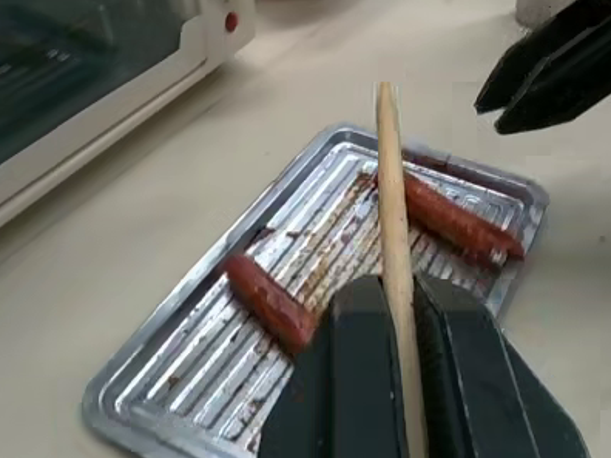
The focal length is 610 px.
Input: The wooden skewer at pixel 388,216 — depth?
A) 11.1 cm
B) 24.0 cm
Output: A) 11.1 cm
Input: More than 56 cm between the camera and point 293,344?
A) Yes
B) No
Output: B) No
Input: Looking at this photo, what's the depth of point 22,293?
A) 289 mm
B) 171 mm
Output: A) 289 mm
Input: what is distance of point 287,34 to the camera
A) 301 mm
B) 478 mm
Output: B) 478 mm
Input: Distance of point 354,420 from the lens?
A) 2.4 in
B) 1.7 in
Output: A) 2.4 in
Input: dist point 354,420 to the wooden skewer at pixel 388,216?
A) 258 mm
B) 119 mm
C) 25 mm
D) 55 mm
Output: D) 55 mm
